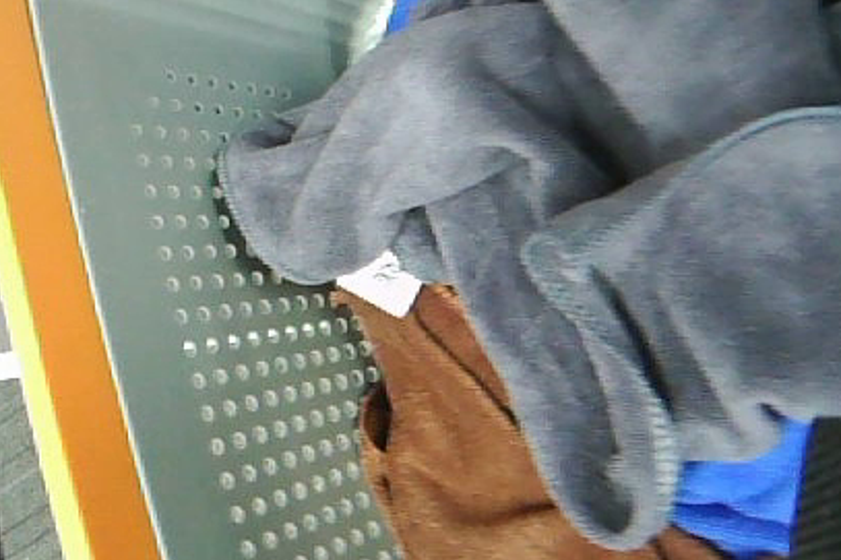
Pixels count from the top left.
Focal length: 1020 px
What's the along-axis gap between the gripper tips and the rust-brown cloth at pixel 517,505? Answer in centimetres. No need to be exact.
Something like 18 cm.
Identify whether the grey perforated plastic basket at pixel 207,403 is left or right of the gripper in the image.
From what I can see, left.
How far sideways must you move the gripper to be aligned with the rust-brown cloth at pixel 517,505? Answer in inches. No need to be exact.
About 2 in to the right, I think.
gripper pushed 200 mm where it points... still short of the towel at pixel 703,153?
no
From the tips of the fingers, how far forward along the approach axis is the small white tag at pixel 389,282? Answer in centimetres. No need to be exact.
21 cm from the fingertips.
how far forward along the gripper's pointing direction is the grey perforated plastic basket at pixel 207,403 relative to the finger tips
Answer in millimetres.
Roughly 173 mm ahead of the tips.
